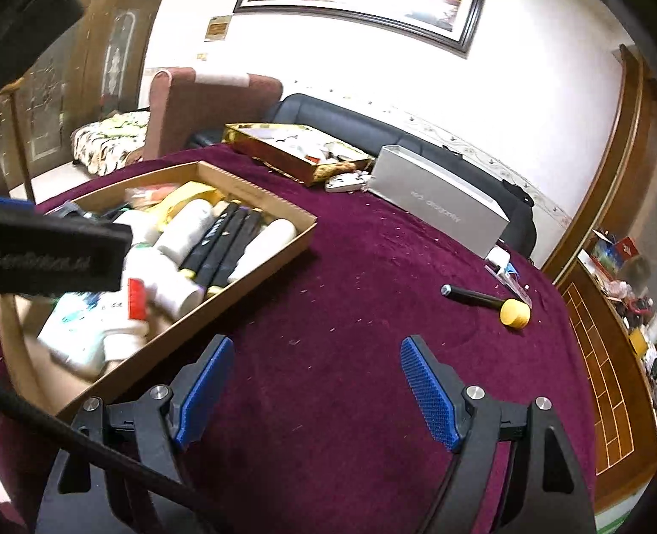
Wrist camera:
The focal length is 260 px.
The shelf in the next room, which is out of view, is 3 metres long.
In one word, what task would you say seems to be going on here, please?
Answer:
Tidying
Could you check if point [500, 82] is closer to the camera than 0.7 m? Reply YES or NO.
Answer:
NO
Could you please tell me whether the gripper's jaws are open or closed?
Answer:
The gripper's jaws are open.
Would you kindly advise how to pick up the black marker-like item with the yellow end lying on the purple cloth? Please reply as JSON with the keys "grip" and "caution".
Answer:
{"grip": "close the jaws gently across the black shaft", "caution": "avoid letting it roll or dragging the cloth"}
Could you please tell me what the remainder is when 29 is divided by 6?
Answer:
The remainder is 5
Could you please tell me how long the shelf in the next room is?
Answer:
The shelf in the next room is 3 metres long.
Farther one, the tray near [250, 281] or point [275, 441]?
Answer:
The tray near [250, 281] is further away.
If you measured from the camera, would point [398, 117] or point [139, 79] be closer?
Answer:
Point [398, 117] is nearer the lens.
